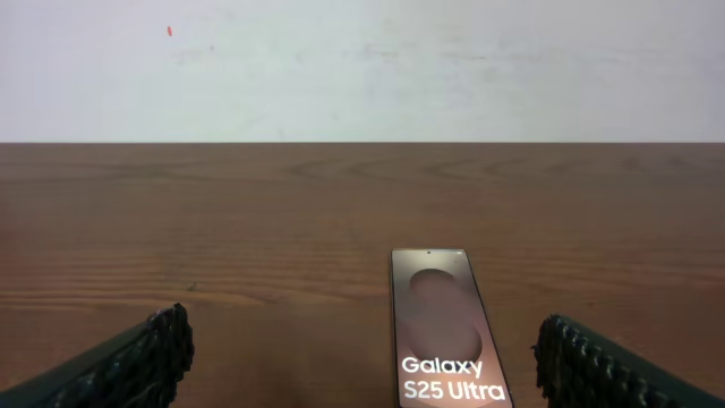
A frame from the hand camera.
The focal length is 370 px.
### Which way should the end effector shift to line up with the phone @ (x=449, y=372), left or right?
Right

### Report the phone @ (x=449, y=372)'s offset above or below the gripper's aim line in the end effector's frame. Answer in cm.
Down: 14.6 centimeters

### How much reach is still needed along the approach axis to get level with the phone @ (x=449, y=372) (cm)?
10.8 centimeters

